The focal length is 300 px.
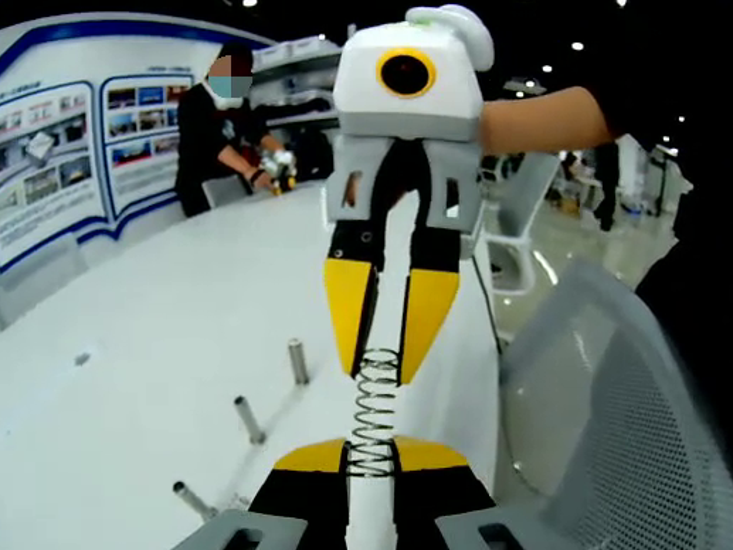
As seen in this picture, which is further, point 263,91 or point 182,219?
point 263,91

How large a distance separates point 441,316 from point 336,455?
0.213 ft

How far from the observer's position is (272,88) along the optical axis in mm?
3034

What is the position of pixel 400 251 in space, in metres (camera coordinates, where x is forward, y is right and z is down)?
(0.666, 0.076, -0.052)

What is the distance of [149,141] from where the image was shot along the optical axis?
175.0 cm

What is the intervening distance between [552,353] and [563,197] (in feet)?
15.805

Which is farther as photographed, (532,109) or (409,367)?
(532,109)

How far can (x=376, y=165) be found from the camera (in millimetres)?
150

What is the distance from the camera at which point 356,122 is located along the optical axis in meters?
0.148

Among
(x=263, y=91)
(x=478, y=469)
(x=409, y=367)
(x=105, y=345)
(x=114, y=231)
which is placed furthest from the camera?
(x=263, y=91)

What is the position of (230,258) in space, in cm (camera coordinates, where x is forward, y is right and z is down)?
(66.7, -32.4, -4.3)

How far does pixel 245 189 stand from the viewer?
1.512 metres

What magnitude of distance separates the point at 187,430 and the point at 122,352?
22.8 cm

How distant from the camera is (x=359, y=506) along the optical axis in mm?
185

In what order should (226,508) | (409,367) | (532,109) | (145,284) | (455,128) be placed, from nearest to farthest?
(409,367), (455,128), (226,508), (532,109), (145,284)

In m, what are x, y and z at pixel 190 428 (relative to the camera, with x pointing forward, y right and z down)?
(0.244, -0.184, 0.157)

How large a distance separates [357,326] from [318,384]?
226mm

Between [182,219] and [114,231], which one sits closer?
[114,231]

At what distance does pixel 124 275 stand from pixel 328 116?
79.88 inches

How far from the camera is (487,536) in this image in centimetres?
4.5

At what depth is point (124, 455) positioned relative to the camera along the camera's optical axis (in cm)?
19.3

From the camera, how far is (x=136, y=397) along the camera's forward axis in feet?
0.888

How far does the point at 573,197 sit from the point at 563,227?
1251 millimetres
